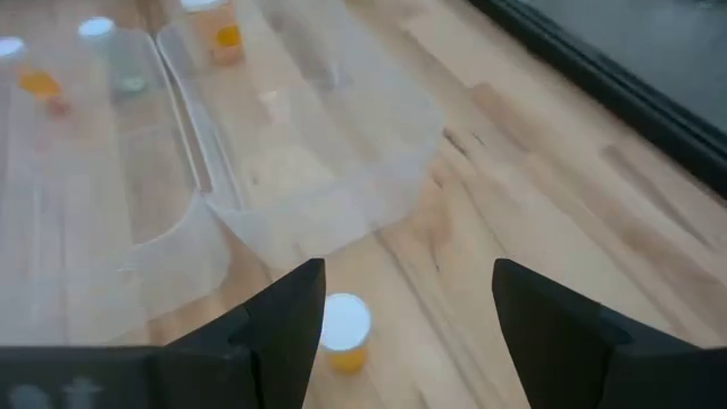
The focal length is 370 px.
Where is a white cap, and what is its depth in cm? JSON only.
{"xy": [347, 314], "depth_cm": 16.8}
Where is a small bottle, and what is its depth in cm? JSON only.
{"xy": [216, 22], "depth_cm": 34.7}
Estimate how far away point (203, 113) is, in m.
0.33
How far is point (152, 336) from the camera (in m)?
0.22
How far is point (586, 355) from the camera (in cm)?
6.1
